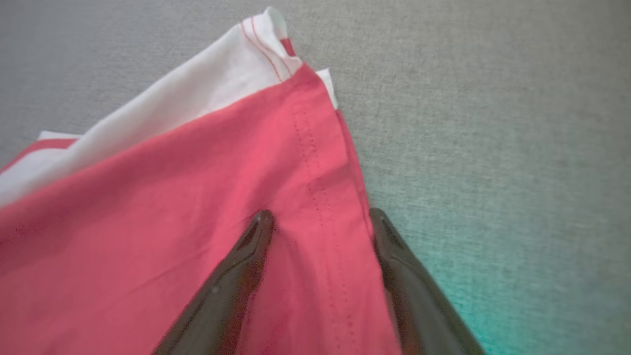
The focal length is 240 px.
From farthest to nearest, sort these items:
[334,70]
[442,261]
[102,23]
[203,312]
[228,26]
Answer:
[102,23] → [228,26] → [334,70] → [442,261] → [203,312]

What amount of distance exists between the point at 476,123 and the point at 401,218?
0.169 feet

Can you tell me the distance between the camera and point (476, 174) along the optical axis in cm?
9.5

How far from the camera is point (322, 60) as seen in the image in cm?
12.3

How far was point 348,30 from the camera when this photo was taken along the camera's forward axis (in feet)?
0.41

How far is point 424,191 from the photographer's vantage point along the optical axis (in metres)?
0.10

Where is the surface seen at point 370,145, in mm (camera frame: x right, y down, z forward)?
(24, -23, 108)

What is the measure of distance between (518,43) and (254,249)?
14.9 centimetres

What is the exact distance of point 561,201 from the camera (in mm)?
86

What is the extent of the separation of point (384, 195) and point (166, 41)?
16.2cm

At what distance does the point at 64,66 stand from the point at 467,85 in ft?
0.85

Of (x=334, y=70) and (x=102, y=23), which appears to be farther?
(x=102, y=23)

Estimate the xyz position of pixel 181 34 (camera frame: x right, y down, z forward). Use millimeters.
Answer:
(-84, -102, 148)

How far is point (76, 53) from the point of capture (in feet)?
0.54

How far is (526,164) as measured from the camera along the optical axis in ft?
0.30

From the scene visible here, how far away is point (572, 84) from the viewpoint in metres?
0.10

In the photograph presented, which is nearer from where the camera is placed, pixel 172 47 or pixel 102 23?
pixel 172 47

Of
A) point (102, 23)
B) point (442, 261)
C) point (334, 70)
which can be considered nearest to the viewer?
point (442, 261)

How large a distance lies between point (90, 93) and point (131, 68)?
0.102 feet

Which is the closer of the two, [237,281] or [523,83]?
[237,281]

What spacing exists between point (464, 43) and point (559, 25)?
49 millimetres

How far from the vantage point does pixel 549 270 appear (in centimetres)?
8.1

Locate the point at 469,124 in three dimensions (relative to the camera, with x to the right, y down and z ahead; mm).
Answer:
(64, -30, 101)
